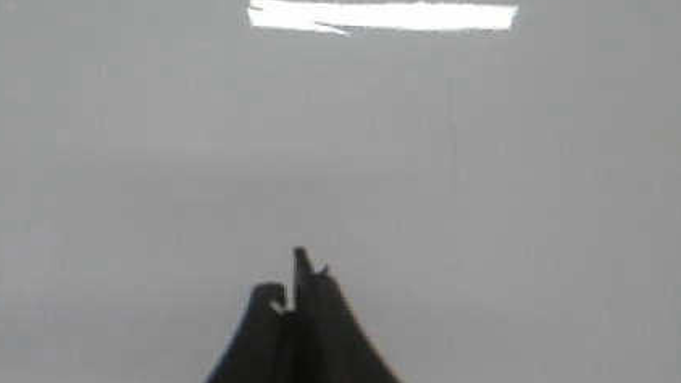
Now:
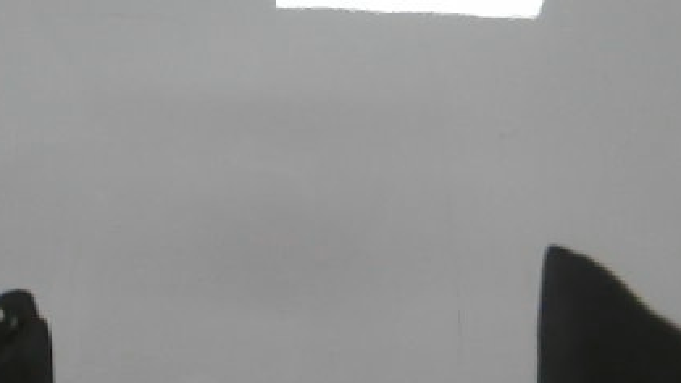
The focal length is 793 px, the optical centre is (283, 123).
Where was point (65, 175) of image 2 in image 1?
out of view
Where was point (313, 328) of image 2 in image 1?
[283, 148]
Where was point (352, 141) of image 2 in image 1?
out of view
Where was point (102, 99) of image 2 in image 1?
out of view
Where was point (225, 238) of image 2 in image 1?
[178, 46]
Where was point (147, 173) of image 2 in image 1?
out of view
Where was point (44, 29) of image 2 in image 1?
out of view
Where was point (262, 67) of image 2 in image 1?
out of view
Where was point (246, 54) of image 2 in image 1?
out of view
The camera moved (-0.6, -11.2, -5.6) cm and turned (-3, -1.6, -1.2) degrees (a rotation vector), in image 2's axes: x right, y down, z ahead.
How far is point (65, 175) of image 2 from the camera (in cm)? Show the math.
In image 1: out of view, so can't triangulate
Depth ≈ 40.9 cm
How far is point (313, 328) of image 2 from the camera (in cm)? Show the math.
In image 1: (283, 148)
Lens distortion: small
With the camera's turn undone = (283, 148) rotated by (3, 1.6, 1.2) degrees = (305, 107)
Parallax in y = 107 − 328 = -221 px
Pixels from centre = 107 − 123 = -16 px
Depth = (focal length × move down − pixels from centre × move ahead) / parallax = (793 × (-11.2) − (-16) × (-5.6)) / (-221) = (-8881.6 − 89.6) / (-221) = -8971.2 / (-221) = 40.6 cm
